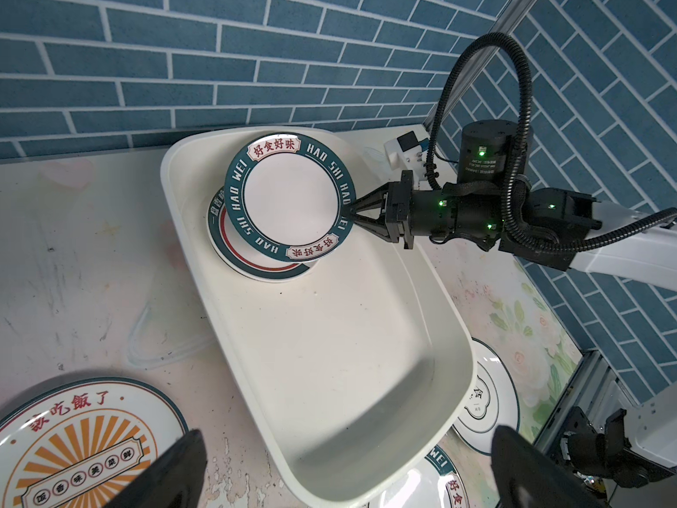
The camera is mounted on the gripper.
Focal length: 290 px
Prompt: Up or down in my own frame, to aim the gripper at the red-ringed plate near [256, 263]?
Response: In the end effector's frame, the vertical direction toward the red-ringed plate near [256, 263] is down.

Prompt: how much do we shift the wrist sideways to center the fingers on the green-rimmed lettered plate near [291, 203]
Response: I need to move sideways to line up with the green-rimmed lettered plate near [291, 203], and the move is 7.2 centimeters to the left.

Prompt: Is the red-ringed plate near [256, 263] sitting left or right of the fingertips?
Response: From the hand's current position, the red-ringed plate near [256, 263] is to the left.

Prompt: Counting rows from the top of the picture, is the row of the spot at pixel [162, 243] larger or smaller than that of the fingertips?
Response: The row number is smaller for the spot at pixel [162, 243].

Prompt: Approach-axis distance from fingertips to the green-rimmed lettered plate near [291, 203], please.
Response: The fingertips would draw even with the green-rimmed lettered plate near [291, 203] after a forward move of 33.9 centimeters.

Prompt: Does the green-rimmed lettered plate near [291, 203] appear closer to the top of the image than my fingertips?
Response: Yes.

